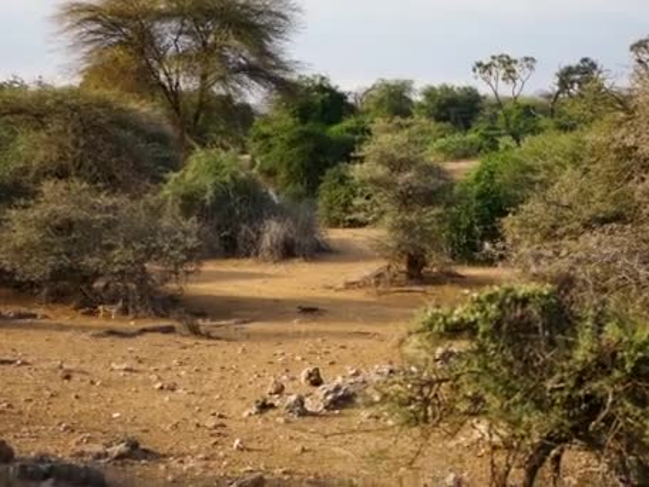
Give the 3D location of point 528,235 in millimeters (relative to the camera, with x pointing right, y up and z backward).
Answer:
(1949, 75, -11199)

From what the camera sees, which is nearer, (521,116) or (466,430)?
(466,430)

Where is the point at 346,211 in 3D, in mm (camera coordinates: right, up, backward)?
(469, 680, -24980)

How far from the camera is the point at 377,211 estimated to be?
16631mm

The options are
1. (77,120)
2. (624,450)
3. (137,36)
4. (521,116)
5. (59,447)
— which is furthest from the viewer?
(521,116)

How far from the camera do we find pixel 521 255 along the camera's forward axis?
9.74 metres

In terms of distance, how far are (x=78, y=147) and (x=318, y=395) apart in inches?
379

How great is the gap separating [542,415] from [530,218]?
5708mm

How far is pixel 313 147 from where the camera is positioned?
92.4ft

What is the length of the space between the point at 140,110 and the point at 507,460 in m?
14.5

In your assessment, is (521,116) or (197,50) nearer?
(197,50)

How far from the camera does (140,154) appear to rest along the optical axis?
1854cm

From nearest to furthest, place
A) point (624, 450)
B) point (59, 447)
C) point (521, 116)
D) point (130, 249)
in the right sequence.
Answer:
point (624, 450)
point (59, 447)
point (130, 249)
point (521, 116)

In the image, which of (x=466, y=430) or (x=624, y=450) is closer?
(x=624, y=450)

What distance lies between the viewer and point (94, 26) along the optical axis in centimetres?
2905

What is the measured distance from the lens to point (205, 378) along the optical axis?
9859 mm

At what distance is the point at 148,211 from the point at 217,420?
21.7ft

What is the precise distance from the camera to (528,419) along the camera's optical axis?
5767mm

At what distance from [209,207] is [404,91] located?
31.7 meters

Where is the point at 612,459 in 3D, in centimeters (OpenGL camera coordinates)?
(142, -107, -580)

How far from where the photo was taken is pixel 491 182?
1952 centimetres

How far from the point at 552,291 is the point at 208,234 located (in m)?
13.6

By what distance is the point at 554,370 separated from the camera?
19.1ft
